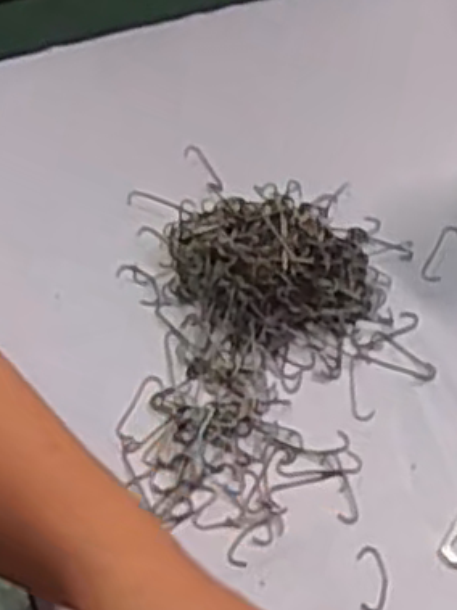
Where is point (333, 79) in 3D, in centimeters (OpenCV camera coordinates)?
(7.3, -15.5, 72.0)

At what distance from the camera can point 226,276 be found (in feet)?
1.817

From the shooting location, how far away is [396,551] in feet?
1.599

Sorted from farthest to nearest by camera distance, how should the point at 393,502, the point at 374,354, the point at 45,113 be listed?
the point at 45,113 → the point at 374,354 → the point at 393,502

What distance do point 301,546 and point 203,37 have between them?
38.5 centimetres

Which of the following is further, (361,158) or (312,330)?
(361,158)

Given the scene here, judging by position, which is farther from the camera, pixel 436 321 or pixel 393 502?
pixel 436 321

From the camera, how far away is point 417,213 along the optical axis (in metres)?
0.658

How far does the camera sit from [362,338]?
56.2 cm

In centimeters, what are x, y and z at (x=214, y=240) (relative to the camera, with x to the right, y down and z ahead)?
(-0.7, -3.5, 56.6)

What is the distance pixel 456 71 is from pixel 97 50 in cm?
24.8

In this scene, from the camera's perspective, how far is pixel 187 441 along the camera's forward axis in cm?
51.7

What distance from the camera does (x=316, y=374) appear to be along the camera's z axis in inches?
21.63

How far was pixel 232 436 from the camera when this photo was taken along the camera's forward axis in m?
0.520

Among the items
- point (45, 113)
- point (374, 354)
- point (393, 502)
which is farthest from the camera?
point (45, 113)

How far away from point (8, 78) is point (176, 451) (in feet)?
0.993

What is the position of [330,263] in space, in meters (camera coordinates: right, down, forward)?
(0.057, -0.023, 0.565)

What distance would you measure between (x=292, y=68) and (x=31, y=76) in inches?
6.97

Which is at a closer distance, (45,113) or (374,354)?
(374,354)

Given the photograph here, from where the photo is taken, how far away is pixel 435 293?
0.590 metres

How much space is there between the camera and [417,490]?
51.0 cm

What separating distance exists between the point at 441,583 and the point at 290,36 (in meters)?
0.418

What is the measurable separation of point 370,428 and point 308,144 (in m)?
0.236
